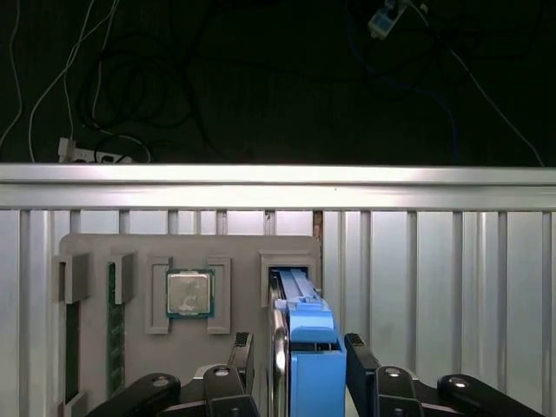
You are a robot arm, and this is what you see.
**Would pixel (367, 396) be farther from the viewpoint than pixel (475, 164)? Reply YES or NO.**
NO.

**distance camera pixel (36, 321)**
276 millimetres.

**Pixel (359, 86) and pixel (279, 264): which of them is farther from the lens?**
Pixel (359, 86).

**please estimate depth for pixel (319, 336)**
128 millimetres.

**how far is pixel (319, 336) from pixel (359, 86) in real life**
1120 millimetres.

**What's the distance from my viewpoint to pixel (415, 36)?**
1122 millimetres.

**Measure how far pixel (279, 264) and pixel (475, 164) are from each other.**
1123 millimetres.

